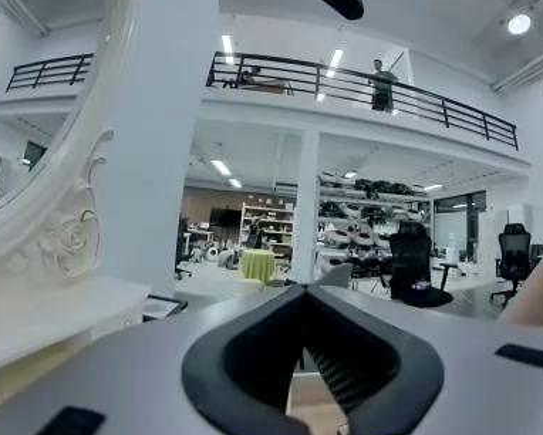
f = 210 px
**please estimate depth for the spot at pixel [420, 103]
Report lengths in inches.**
109.9 in

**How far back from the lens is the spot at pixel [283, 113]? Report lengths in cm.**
279.7 cm

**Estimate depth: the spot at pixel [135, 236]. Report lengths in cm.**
62.5 cm

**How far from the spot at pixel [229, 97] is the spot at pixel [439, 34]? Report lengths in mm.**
4117 mm

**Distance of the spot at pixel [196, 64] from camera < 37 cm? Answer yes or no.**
No

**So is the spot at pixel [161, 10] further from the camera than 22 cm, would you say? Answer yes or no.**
Yes

